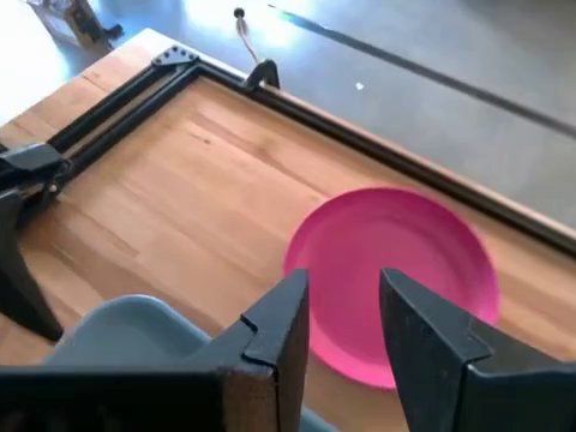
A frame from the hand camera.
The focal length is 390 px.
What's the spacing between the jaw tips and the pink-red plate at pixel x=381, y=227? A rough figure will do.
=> 17 in.
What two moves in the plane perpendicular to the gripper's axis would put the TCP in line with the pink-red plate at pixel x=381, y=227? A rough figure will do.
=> 3 in right, 6 in down.
